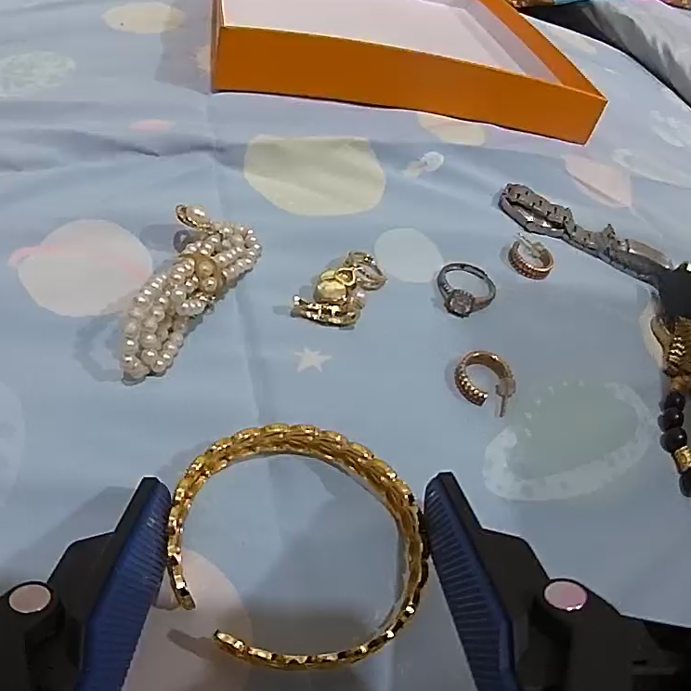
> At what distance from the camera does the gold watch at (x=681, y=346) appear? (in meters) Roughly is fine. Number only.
0.19
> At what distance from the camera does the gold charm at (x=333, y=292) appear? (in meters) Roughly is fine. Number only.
0.17
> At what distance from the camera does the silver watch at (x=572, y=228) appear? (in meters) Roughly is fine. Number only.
0.22
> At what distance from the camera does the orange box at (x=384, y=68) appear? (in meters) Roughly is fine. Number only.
0.24
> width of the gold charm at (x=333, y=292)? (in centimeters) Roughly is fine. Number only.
2
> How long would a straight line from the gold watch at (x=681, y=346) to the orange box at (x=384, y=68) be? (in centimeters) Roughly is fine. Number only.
18
